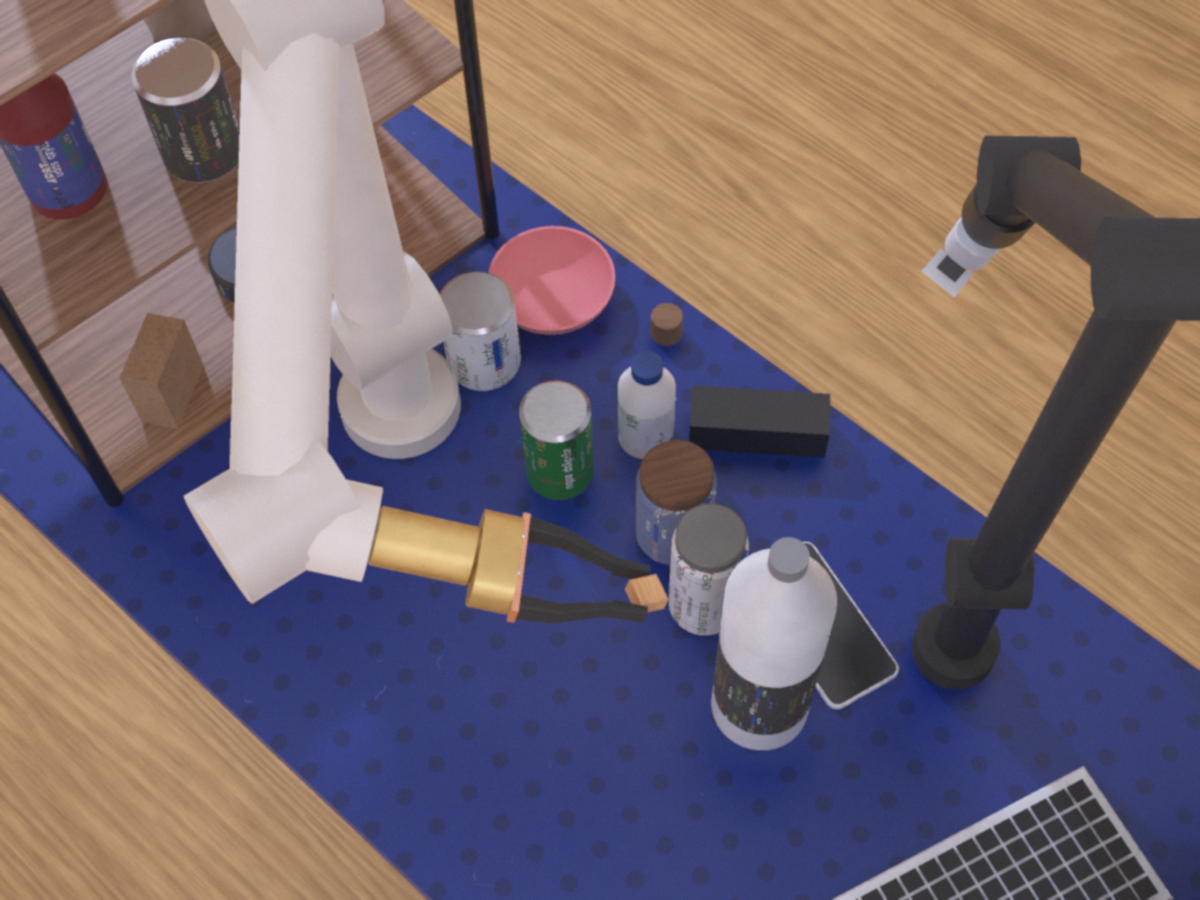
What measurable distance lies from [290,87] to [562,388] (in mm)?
451

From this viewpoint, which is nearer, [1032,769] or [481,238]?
[1032,769]

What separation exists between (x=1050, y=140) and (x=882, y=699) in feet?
1.810

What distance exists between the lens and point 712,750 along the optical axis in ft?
4.797

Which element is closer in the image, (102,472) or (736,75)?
(102,472)

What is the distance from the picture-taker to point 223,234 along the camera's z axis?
1.697 meters

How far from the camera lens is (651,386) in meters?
1.515

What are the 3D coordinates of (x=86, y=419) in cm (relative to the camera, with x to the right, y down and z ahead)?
(-51.2, -3.0, 163.1)

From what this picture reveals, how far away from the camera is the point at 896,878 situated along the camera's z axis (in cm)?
138.7

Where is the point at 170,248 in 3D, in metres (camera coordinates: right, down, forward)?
(-0.371, -0.174, 1.413)

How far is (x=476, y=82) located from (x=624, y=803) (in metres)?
0.675

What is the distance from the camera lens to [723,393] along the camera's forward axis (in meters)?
1.591

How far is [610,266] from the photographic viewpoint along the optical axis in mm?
1679

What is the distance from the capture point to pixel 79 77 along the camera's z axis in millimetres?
1509

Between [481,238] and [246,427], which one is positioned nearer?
[246,427]

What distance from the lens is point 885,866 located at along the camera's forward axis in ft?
4.623

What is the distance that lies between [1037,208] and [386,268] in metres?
0.569
